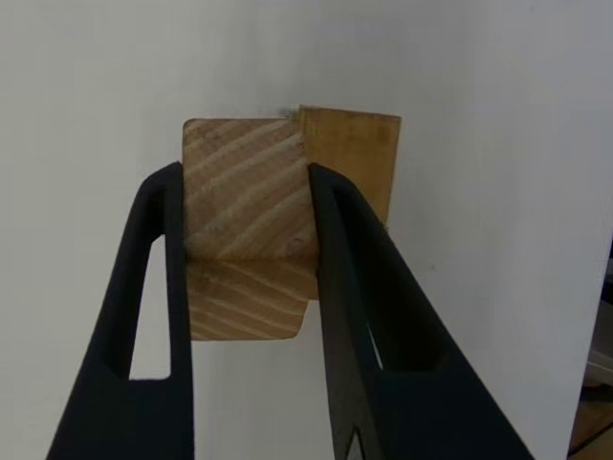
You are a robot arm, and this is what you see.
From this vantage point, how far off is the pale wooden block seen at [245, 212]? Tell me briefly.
Depth: 112 mm.

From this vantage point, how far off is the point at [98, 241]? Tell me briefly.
Depth: 226 mm.

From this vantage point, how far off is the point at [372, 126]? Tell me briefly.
Depth: 206 mm.

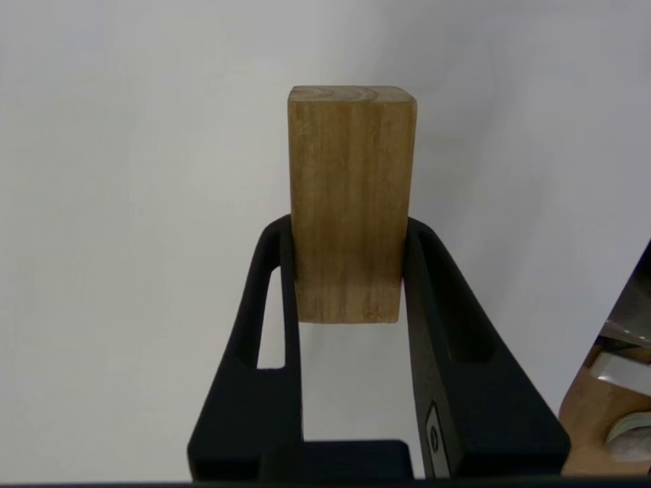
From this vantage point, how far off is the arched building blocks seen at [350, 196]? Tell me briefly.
Depth: 104 mm.

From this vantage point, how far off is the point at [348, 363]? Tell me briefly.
Depth: 243 mm.

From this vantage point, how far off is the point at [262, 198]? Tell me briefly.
Depth: 212 mm.

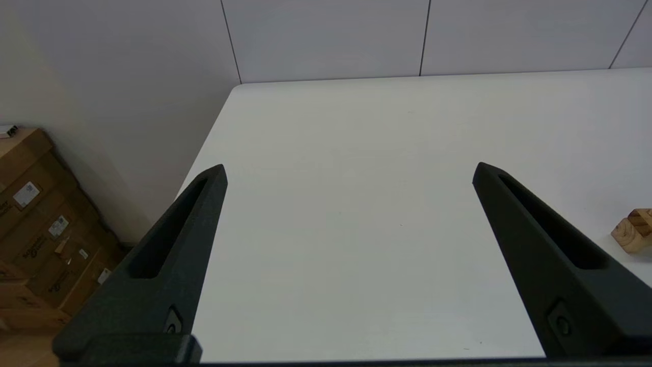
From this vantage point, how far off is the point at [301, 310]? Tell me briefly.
Depth: 337 mm.

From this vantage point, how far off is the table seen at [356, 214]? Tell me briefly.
Depth: 430 mm.

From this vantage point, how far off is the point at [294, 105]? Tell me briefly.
Depth: 642 mm.

